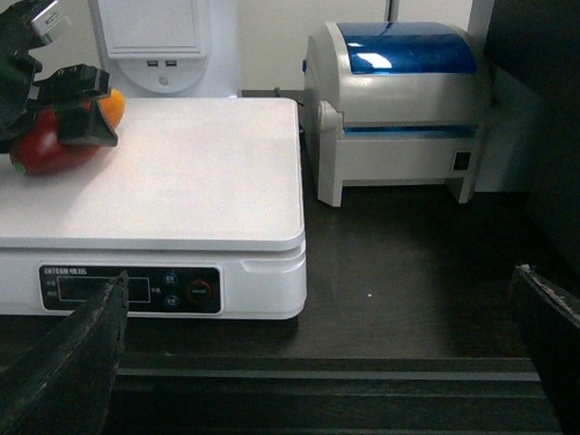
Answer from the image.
On which side, left or right, of the fingers is the mango at pixel (x=48, y=145)? Tell me briefly.
Left for the mango at pixel (x=48, y=145).

Still short of the mango at pixel (x=48, y=145) after the jaws advance 21 centimetres straight ahead?
Yes.

How far to the left or right of where the gripper is pointing is the dark checkout at pixel (x=401, y=280) (cm)? Tell me briefly.
10.6 centimetres to the right.

How far past the fingertips, in the pointing direction, is the dark checkout at pixel (x=401, y=280) (cm)? Tell me briefly.
Around 24.6 centimetres to go.

